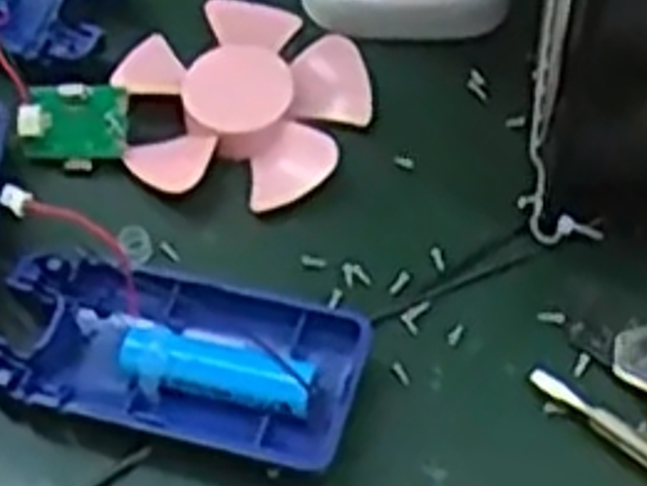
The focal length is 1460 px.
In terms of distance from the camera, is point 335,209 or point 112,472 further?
point 335,209

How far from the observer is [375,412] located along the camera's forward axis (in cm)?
36.8

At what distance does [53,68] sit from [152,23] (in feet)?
0.123

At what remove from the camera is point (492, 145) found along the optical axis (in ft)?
1.342

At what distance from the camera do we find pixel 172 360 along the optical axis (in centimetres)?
36.1

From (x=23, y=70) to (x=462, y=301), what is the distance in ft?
0.451

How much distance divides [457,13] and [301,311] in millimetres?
113

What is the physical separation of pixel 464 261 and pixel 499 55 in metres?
0.071

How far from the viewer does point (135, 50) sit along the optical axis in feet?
1.398

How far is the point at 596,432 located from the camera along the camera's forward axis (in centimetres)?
36.1

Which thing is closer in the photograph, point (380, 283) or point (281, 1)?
point (380, 283)

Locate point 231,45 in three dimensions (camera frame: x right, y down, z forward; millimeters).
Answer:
(-26, -57, 421)

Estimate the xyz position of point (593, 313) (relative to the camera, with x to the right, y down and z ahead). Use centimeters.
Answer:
(7.0, 1.8, 38.2)

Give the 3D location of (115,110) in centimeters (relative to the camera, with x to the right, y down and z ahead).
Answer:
(-5.8, -3.7, 40.6)

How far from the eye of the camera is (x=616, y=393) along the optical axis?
14.62 inches

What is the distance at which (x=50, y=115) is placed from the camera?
407 mm

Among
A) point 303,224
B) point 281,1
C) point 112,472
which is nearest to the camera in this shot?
point 112,472

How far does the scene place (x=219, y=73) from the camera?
416 millimetres

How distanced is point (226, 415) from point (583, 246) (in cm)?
10.7

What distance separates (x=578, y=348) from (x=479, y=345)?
2.5cm

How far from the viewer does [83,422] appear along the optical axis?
0.359 metres

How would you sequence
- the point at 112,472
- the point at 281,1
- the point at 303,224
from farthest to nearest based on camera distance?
the point at 281,1 > the point at 303,224 > the point at 112,472
